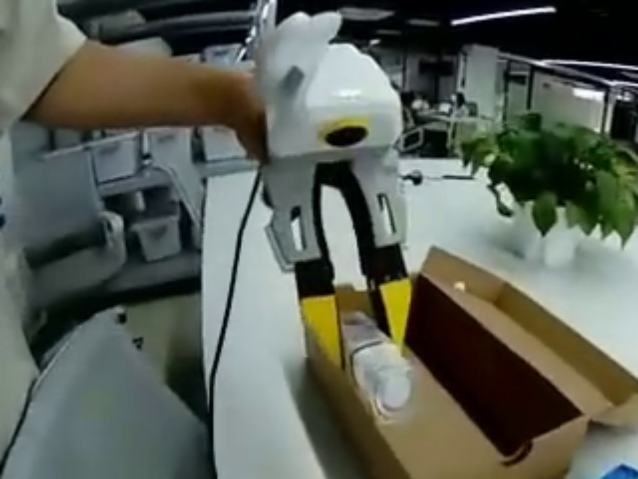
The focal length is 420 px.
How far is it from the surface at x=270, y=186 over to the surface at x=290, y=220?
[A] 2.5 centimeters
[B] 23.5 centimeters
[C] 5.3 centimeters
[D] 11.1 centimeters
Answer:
[A]
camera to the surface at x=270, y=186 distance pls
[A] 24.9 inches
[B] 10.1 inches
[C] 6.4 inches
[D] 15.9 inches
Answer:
[B]
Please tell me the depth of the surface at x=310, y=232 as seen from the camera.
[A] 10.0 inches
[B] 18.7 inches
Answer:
[A]
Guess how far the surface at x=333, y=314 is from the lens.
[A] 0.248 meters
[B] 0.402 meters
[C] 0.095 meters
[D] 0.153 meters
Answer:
[A]
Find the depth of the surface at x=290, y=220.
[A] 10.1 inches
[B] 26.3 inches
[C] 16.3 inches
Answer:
[A]
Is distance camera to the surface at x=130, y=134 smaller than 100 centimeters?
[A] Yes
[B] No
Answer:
[B]
